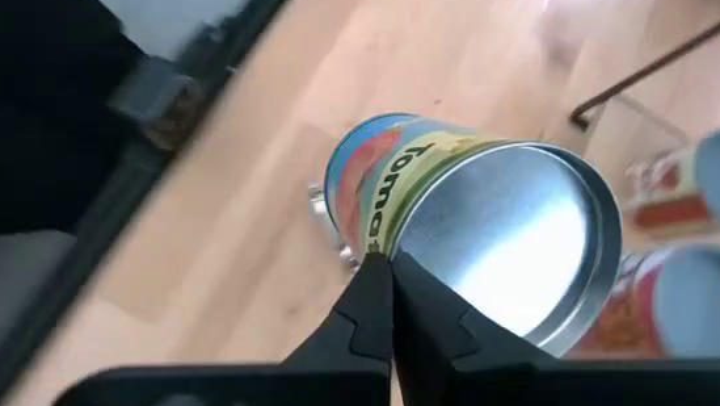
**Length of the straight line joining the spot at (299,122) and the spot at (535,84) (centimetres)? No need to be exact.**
That's roughly 21 centimeters.

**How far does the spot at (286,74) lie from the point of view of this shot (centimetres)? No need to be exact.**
Estimated at 34 centimeters.

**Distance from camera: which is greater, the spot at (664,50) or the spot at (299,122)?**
The spot at (664,50) is the more distant one.

